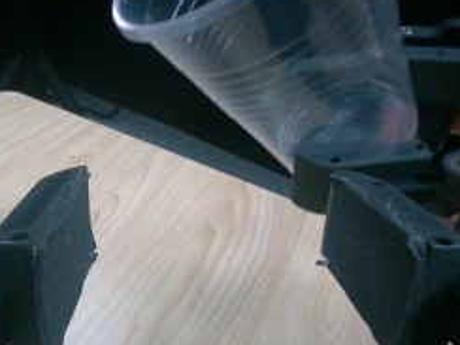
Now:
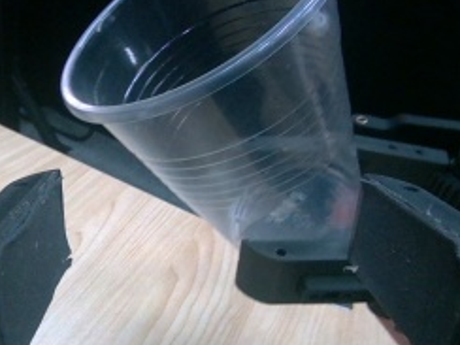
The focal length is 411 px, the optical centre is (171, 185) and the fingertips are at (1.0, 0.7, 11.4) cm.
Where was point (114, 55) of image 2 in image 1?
out of view
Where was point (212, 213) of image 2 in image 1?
[260, 128]
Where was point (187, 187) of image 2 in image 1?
[235, 101]
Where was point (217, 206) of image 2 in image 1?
[265, 119]
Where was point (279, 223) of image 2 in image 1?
[330, 134]
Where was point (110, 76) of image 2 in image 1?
[157, 0]
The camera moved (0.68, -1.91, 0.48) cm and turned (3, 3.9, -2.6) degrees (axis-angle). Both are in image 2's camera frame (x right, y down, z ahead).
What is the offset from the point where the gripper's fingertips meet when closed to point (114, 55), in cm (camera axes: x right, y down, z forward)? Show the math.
Match in image 1: out of view, so can't triangulate
Estimated depth ≈ 12.1 cm
Right of the camera = (x - centre x) * depth / focal length = (114 - 171) * 12.1 / 411 = -1.7 cm
Down from the camera = (y - centre y) * depth / focal length = (55 - 185) * 12.1 / 411 = -3.8 cm
Offset = (right, down, depth) - fingertips = (-1.7, -3.8, 12.1) - (1.0, 0.7, 11.4) = (-2.7, -4.5, 0.7) cm
Would the fingertips close on that exact spot? no
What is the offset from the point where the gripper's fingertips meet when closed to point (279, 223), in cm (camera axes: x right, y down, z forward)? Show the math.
Match in image 1: (330, 134)
Lens distortion: small
Corrected for the turn = (330, 134) rotated by (-3, -3.9, 2.6) degrees = (300, 163)
Shift in y = 163 - 223 = -60 px
Pixels from centre = 163 - 185 = -22 px
Depth = (focal length * move down - pixels from centre * move ahead) / shift = (411 * (-1.91) - (-22) * 0.48) / (-60) = (-785.01 - (-10.56)) / (-60) = -774.45 / (-60) = 12.9 cm
Right of the camera = (x - centre x) * depth / focal length = (279 - 171) * 12.9 / 411 = 3.4 cm
Down from the camera = (y - centre y) * depth / focal length = (223 - 185) * 12.9 / 411 = 1.2 cm
Offset = (right, down, depth) - fingertips = (3.4, 1.2, 12.9) - (1.0, 0.7, 11.4) = (2.4, 0.5, 1.5) cm
Would the fingertips close on that exact spot? maybe
